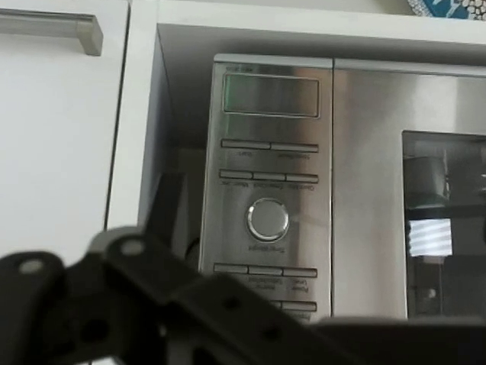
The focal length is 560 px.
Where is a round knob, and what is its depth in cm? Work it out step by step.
Pixel: (268, 219)
Opposite edges: (267, 198), (267, 241)
Span in pixels = 241 - 198 = 43 px
Real span ≈ 2.8 cm
Depth = focal length * real span / span in pixels = 560 * 2.8 / 43 = 36.5 cm
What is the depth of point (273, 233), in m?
0.364
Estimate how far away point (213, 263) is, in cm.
36.3
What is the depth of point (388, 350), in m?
0.089
